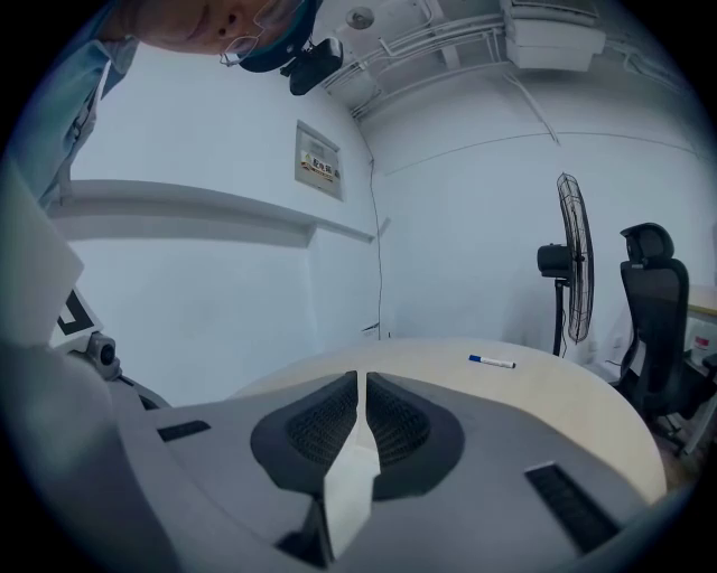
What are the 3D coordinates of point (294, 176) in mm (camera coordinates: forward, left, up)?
(845, 416, 647)

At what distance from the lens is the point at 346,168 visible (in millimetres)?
1284

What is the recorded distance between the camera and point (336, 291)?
116.4 cm

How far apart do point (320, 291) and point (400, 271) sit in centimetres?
82.5

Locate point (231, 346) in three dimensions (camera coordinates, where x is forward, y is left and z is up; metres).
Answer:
(0.654, 0.634, -0.284)

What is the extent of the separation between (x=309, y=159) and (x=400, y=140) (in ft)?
3.54

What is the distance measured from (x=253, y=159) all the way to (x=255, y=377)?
1.11 m

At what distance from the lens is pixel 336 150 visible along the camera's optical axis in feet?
4.08

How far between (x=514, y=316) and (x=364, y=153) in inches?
84.23

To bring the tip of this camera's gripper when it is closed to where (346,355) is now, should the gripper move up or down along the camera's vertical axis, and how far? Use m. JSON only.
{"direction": "down", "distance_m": 0.246}

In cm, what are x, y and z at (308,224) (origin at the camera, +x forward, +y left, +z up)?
(105.2, 37.4, 41.3)

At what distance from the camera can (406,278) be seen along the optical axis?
155.4 cm

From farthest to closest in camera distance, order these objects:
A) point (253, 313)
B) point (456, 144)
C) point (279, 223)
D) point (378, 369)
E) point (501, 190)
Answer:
point (456, 144) > point (501, 190) > point (279, 223) > point (253, 313) > point (378, 369)

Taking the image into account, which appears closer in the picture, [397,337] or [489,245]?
[489,245]

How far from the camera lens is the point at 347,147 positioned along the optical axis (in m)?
1.34

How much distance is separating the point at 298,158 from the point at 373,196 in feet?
2.92

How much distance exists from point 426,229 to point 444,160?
69.1 cm

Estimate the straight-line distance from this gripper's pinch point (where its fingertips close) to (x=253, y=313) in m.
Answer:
0.88

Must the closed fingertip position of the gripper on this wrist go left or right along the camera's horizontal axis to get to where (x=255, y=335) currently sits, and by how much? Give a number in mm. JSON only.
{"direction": "left", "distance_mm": 556}

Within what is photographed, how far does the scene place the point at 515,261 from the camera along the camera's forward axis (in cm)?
104.5

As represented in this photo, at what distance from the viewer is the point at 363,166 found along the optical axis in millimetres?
1529

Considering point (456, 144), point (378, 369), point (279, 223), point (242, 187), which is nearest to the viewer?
point (378, 369)

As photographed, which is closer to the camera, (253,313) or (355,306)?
(253,313)

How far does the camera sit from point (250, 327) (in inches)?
29.41

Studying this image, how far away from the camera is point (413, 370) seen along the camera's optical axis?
1.646 feet

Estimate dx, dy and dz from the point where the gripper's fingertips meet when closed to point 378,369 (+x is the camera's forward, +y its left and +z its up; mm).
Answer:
(430, -51, -229)

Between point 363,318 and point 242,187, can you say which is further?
point 363,318
